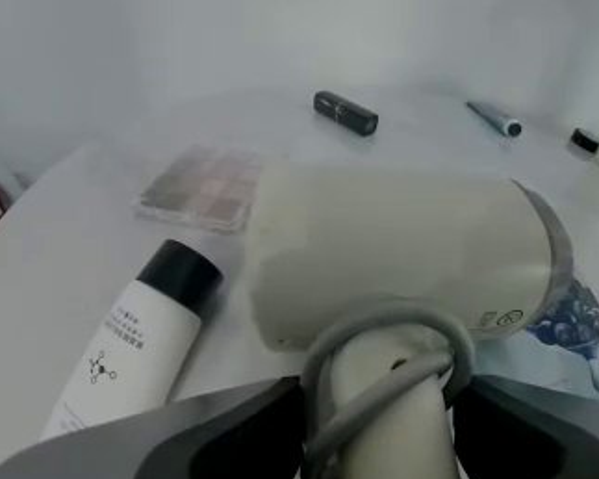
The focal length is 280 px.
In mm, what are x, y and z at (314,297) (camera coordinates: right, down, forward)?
(4, 17, 83)

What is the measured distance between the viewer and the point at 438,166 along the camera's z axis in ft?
0.774

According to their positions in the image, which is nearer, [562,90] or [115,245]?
[115,245]

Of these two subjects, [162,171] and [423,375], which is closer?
[423,375]

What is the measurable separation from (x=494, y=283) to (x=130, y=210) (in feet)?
0.811

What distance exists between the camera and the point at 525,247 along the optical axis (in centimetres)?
7.1

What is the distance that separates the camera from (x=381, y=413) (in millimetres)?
63

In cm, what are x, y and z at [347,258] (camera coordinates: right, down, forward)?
(1.4, 0.6, 8.1)

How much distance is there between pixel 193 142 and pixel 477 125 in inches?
13.66

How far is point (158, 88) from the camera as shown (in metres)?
0.505

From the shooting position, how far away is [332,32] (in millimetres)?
361

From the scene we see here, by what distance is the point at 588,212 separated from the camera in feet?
0.596

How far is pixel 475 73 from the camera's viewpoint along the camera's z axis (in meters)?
0.332

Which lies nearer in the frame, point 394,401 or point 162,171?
point 394,401

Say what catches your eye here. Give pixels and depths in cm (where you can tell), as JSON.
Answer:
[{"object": "blue packet", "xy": [573, 316], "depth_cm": 11.6}, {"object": "hair dryer", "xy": [407, 253], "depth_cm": 7.8}, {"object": "white bottle", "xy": [138, 336]}]

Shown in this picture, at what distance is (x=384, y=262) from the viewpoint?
0.079 m

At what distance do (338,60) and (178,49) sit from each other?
0.923 ft

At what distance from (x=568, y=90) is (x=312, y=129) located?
42.5cm
